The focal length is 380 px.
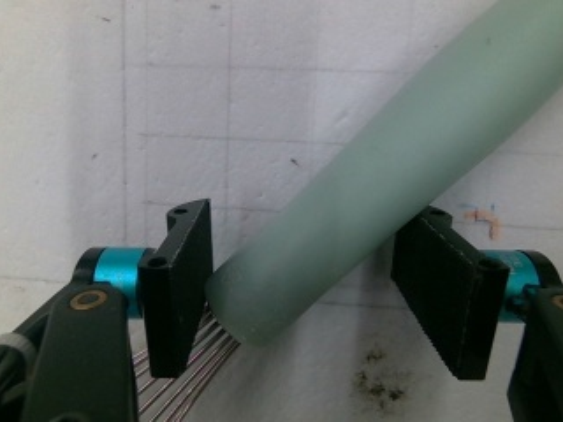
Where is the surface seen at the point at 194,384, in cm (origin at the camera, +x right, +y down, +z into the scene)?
(-2.6, 5.2, 11.2)

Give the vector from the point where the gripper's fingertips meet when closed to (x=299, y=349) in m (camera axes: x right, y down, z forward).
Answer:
(0.000, 0.036, 0.004)

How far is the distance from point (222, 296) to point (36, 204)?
0.238 ft

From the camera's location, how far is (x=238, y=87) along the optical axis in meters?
0.106

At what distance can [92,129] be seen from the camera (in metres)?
0.111

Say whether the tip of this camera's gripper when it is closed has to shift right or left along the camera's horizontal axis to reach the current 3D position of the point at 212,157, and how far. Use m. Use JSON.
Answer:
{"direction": "left", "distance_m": 0.026}

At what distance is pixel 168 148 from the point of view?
0.110 metres

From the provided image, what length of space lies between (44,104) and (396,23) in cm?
10.4

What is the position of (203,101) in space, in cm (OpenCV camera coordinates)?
(-2.2, -3.1, 10.8)

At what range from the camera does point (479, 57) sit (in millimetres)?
82

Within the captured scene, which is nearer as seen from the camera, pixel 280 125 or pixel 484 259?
pixel 484 259

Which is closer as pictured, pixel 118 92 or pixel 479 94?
pixel 479 94

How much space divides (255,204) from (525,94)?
70mm

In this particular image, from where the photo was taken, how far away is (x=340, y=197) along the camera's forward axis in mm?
86

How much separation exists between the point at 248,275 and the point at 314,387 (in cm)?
5.3

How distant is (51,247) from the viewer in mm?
117

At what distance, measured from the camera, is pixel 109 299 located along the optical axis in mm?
64

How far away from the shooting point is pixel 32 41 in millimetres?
108

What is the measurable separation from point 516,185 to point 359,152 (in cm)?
5.0

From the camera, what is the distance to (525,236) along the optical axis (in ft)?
0.351

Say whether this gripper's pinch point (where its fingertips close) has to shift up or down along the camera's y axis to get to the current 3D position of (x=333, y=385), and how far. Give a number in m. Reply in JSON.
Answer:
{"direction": "down", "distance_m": 0.047}

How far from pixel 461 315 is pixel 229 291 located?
0.158ft

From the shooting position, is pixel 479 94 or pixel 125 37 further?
pixel 125 37

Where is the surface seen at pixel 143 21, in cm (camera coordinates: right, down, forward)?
(-3.9, -5.4, 10.6)

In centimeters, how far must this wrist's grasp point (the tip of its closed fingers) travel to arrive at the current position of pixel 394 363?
4.8
